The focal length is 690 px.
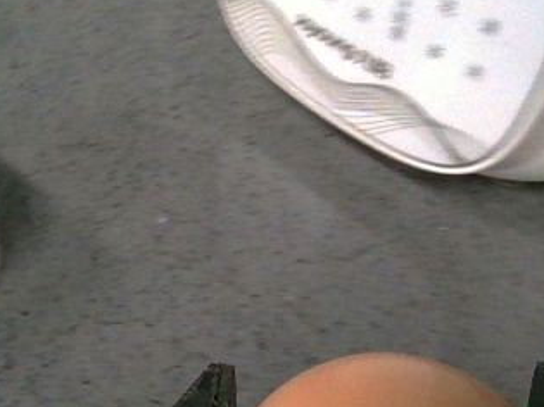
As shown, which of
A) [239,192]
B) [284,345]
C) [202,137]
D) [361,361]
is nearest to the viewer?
[361,361]

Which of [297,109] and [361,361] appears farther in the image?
[297,109]

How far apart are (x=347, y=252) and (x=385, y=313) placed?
1.18 inches

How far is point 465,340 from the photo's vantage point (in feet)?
0.76

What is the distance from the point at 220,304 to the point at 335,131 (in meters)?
0.11

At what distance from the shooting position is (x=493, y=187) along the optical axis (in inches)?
11.24

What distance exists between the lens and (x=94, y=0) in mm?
380

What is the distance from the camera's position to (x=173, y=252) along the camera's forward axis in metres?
0.26

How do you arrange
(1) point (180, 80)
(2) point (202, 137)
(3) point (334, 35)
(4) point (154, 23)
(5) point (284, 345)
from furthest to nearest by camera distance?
(4) point (154, 23) > (1) point (180, 80) > (2) point (202, 137) > (3) point (334, 35) > (5) point (284, 345)

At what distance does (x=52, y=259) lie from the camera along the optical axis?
10.03 inches

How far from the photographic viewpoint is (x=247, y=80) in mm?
334

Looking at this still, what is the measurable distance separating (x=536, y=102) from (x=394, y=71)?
2.04 inches

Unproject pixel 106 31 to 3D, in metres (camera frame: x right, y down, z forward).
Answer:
(-0.084, -0.087, 0.360)

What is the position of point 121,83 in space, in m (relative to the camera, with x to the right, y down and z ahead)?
(-0.070, -0.056, 0.329)

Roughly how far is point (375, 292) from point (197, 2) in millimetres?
211

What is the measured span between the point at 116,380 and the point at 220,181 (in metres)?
0.10

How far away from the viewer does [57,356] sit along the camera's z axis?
226 millimetres

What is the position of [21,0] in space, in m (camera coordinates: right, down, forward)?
(-0.133, -0.108, 0.378)

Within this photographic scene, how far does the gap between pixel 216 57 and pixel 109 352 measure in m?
0.17

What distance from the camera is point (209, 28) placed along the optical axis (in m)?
0.36

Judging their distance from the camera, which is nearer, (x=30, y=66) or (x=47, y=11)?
(x=30, y=66)

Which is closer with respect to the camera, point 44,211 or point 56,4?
point 44,211

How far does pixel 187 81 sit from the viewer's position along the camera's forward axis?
33.2 centimetres
